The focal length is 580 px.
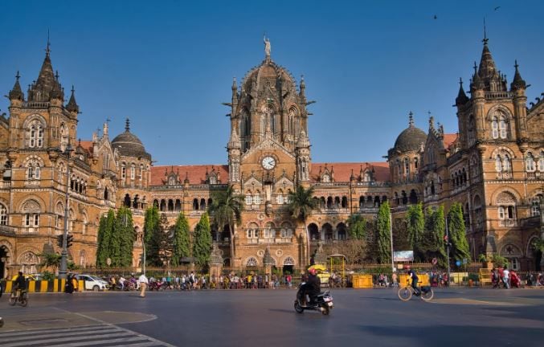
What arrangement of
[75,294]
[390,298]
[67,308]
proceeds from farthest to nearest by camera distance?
[75,294] → [390,298] → [67,308]

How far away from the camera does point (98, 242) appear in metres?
68.4

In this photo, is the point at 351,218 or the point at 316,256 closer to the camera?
the point at 316,256

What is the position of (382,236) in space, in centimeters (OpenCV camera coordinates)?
(1303, 747, 6906)

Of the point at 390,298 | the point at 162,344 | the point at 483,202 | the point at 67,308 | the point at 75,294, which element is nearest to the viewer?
the point at 162,344

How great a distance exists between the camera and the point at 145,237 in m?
71.4

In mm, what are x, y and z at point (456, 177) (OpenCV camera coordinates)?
(22103, 434, 70062)

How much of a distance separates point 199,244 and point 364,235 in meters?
21.3

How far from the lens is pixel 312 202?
74.6m

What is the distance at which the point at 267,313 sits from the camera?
21750 mm

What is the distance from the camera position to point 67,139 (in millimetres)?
66188

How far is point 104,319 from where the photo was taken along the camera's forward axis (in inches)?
795

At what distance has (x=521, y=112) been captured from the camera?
61.9 m

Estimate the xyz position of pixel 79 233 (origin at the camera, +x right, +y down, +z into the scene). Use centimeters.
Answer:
(-2220, 692, 6744)

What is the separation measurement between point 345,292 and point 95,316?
21.2 meters

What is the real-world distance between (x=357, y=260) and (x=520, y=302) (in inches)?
1755

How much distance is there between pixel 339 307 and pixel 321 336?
379 inches

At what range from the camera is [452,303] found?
87.9 ft

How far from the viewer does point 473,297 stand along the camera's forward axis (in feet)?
102

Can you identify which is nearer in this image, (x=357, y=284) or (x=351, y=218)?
(x=357, y=284)

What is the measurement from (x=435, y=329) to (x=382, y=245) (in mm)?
53244

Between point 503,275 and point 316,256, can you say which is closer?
point 503,275

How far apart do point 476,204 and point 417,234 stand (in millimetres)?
7440
